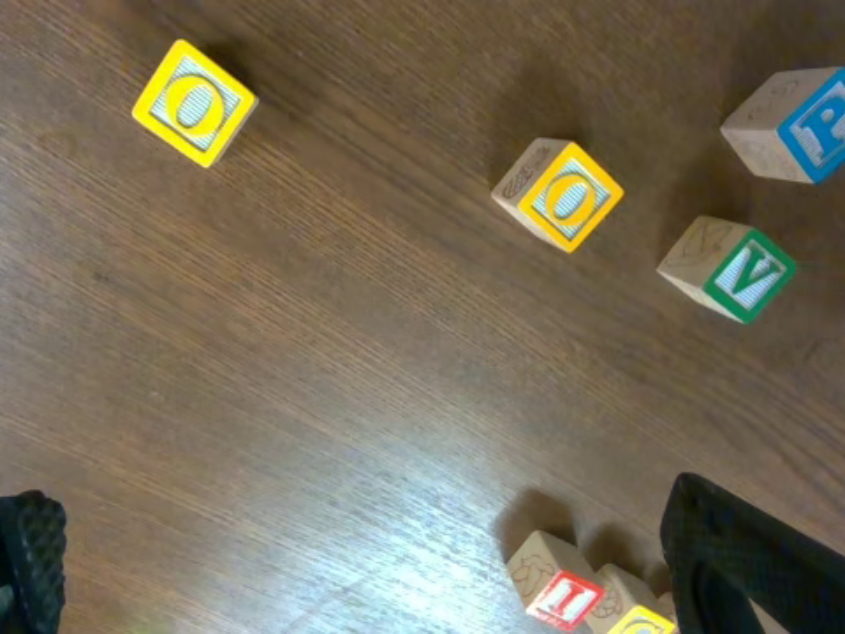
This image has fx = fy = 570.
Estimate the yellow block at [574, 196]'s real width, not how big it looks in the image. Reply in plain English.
The yellow block at [574, 196]: about 3.0 cm.

